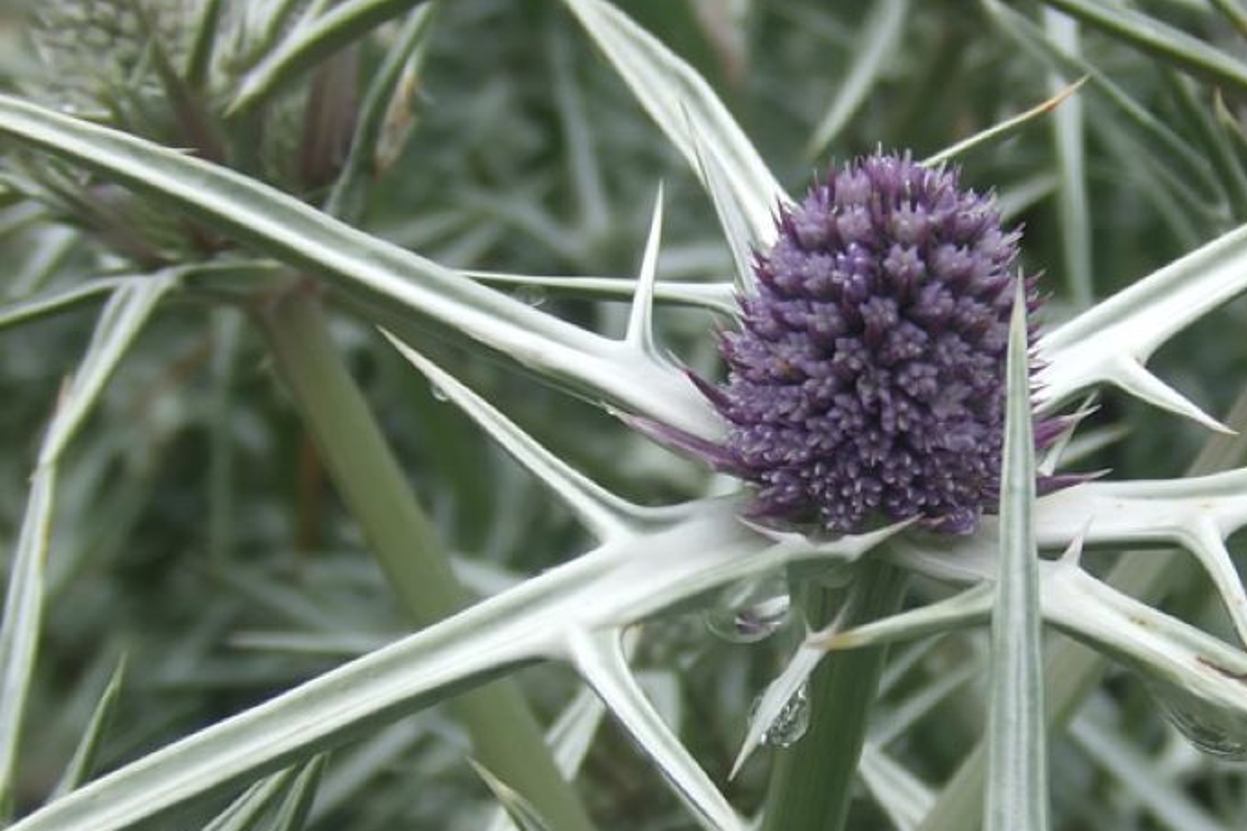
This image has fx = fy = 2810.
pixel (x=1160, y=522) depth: 105 mm
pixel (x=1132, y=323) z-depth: 111 mm
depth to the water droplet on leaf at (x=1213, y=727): 99 mm
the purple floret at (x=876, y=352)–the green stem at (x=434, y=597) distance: 31 mm
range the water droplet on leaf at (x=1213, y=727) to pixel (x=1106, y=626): 5 mm
